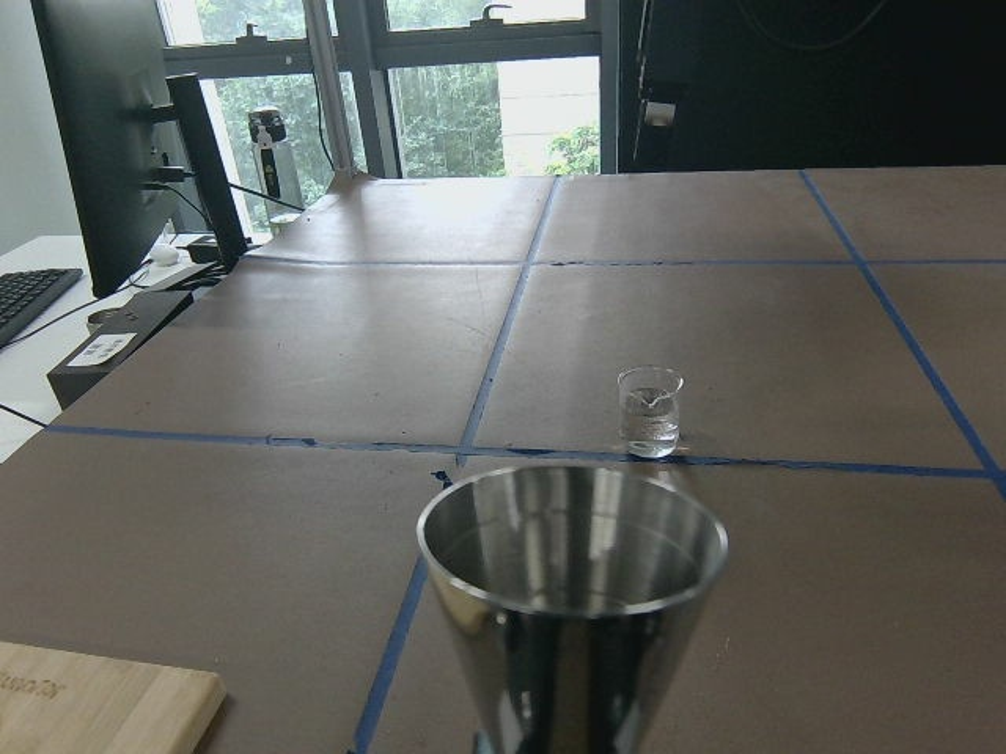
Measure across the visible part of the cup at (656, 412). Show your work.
Real span ≈ 4.5 cm
Edges: (620, 412), (678, 412)
Apparent span = 678 − 620 = 58 px
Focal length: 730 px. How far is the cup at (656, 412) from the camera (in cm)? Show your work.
Distance = focal length × real span / apparent span = 730 × 4.5 / 58 = 56.6 cm
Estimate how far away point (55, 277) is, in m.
1.25
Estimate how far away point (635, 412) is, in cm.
57.2
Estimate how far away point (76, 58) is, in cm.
75.7
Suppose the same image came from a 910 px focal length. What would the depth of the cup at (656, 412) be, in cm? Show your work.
Distance = focal length × real span / apparent span = 910 × 4.5 / 58 = 70.6 cm
